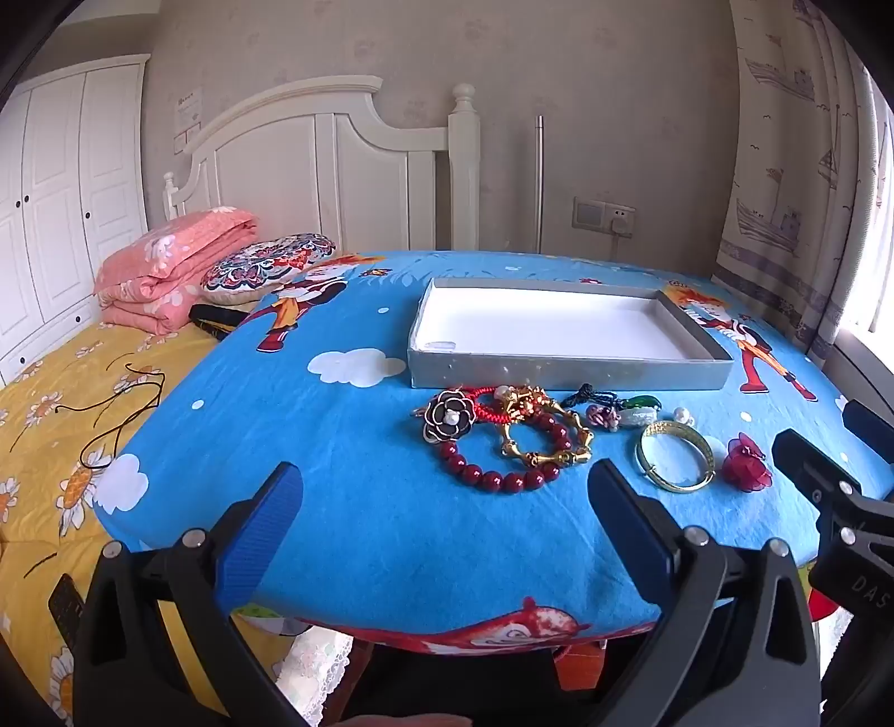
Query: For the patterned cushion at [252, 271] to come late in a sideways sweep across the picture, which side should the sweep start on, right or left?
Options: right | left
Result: right
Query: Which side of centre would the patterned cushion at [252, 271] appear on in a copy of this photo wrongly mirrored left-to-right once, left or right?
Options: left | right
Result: right
